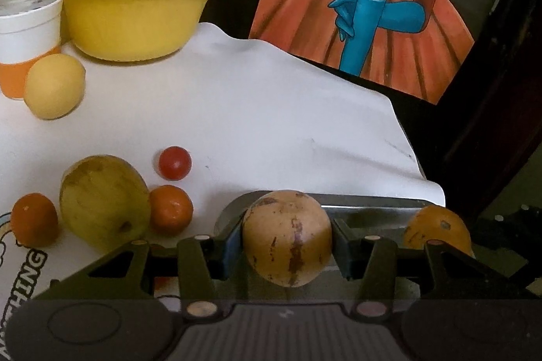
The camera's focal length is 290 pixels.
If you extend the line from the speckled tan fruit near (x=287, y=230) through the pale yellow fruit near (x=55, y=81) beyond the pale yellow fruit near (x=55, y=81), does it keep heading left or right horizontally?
left
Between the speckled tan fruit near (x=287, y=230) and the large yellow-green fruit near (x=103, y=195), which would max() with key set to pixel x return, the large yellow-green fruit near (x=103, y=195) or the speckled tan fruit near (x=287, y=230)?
the speckled tan fruit
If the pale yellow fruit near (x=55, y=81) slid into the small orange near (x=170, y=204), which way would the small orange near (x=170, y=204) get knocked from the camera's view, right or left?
right
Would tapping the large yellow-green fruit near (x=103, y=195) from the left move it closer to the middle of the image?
yes
